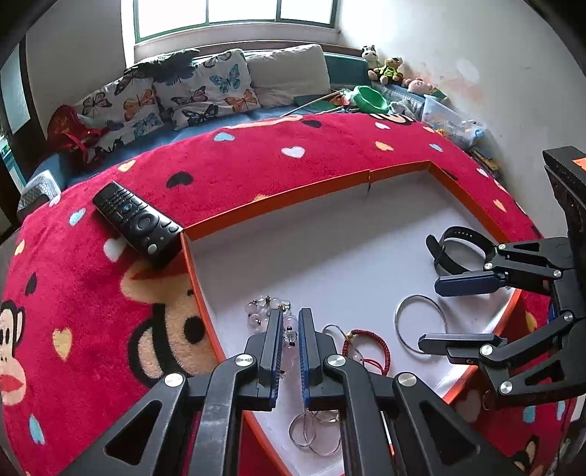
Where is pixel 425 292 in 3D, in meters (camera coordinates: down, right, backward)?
(0.043, 0.111, -0.166)

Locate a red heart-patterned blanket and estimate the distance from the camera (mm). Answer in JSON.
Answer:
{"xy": [103, 294], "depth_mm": 147}

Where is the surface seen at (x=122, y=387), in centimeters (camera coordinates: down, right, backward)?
(10.4, -12.4, -10.5)

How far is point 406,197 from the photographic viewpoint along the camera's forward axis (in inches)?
9.42

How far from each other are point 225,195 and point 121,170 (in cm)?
19.3

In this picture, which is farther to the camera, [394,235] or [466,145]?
[466,145]

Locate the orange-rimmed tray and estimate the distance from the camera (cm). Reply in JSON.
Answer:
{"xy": [276, 216], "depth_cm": 19.2}

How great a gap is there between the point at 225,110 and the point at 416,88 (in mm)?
1407

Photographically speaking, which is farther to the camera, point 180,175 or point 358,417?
point 180,175

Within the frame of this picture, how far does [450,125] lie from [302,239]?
62.94 inches

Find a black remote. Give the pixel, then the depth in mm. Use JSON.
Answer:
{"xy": [139, 219], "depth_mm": 178}

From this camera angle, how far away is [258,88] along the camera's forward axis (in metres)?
1.301

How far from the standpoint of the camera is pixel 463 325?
14.6 cm

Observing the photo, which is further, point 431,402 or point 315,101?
point 315,101

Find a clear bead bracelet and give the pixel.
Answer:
[267,309]

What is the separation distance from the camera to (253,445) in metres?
0.096

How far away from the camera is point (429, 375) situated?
0.123 metres

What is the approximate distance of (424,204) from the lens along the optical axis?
0.237m

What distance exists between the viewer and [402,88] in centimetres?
141.1

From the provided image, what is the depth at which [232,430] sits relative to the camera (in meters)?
0.045

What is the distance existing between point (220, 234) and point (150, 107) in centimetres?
144.7
